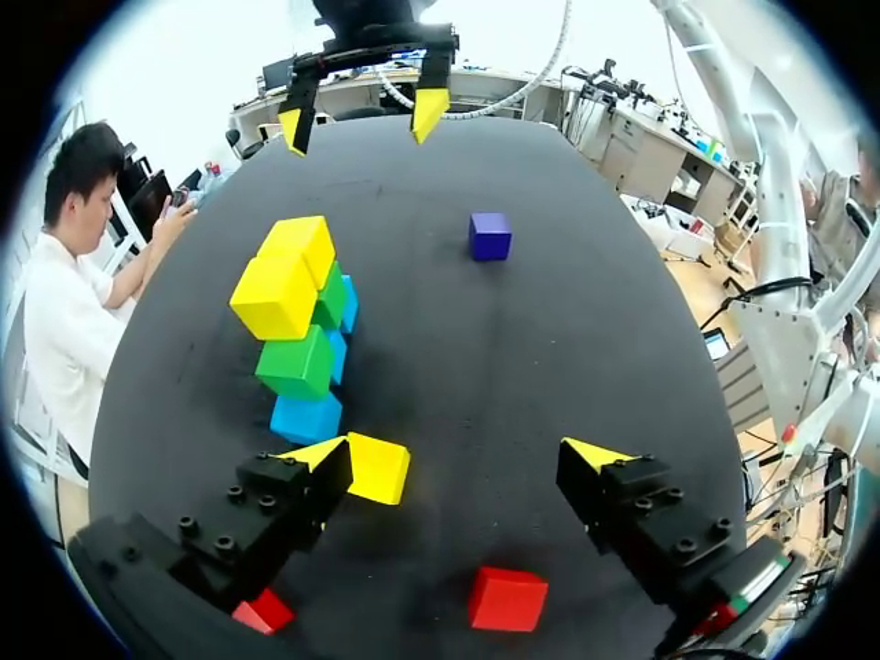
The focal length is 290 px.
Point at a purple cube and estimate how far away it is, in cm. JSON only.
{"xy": [490, 227], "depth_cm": 22.5}
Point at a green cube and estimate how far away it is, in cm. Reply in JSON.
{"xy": [294, 370], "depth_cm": 11.7}
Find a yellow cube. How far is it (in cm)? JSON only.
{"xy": [272, 299], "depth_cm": 10.2}
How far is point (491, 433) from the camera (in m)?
0.17
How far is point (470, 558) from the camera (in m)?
0.12
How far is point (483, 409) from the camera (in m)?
0.17
